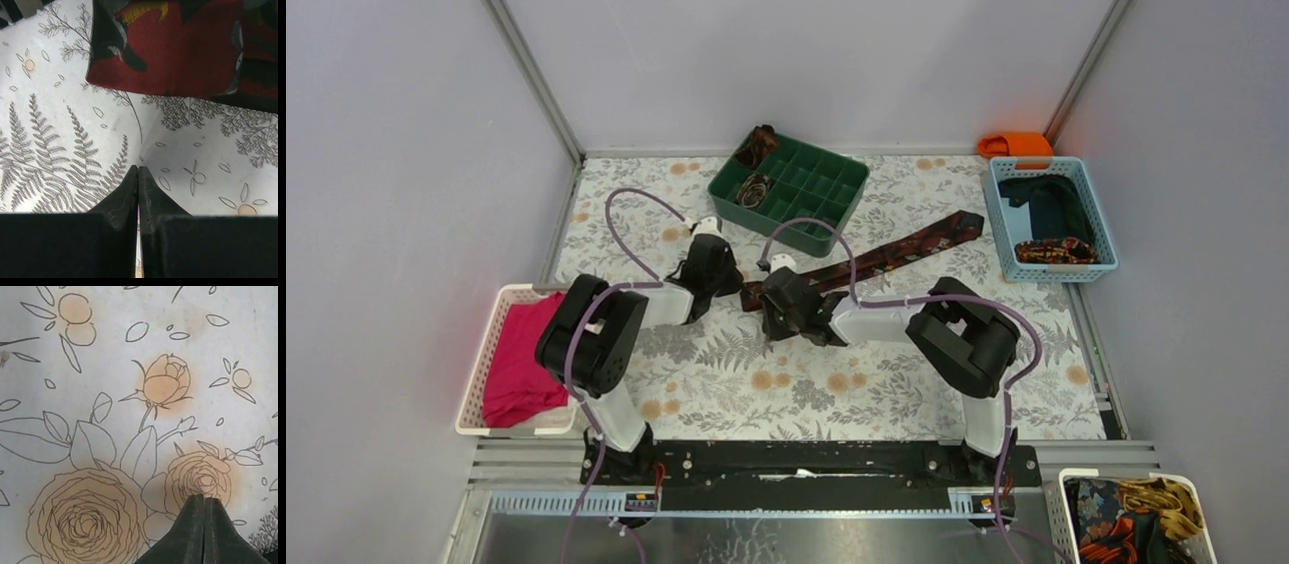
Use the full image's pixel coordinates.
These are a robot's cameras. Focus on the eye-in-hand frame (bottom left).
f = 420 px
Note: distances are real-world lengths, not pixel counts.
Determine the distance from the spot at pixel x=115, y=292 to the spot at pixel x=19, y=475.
68 millimeters

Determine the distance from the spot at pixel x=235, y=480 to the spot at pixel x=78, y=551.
62 millimeters

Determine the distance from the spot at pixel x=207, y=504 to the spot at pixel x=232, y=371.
53 millimeters

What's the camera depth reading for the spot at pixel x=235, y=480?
156 millimeters

